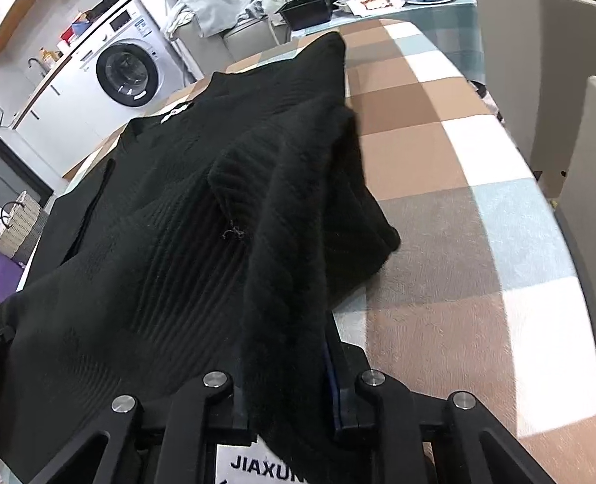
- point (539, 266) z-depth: 109 mm
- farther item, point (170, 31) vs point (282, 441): point (170, 31)
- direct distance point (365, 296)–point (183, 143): 277 mm
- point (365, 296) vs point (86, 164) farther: point (86, 164)
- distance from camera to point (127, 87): 1574 mm
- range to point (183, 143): 315 mm
